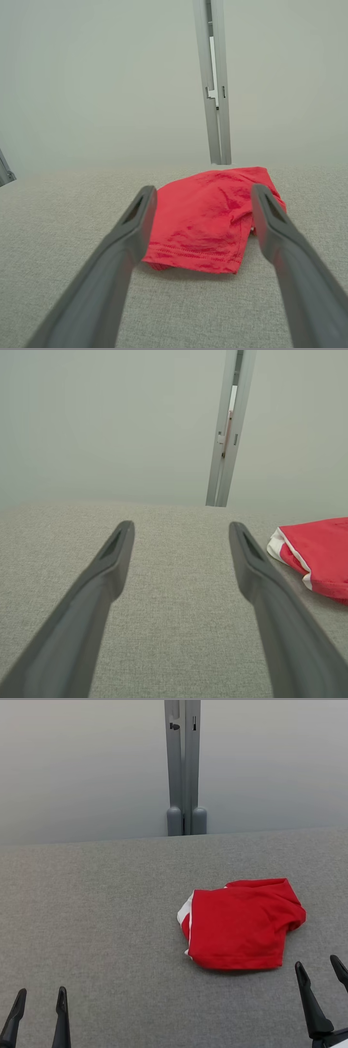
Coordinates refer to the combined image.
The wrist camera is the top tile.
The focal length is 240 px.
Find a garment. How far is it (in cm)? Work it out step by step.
Location: (205, 220)
Endpoints: (212, 273), (218, 170)
Span in the image = sqrt((218 - 212)^2 + (273 - 170)^2) = 103 px
Physical span ≈ 12.4 cm
Depth = focal length * physical span / span in the image = 240 * 12.4 / 103 = 28.9 cm
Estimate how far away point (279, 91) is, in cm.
70.2
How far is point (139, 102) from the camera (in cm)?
83.5
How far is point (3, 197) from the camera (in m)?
0.529
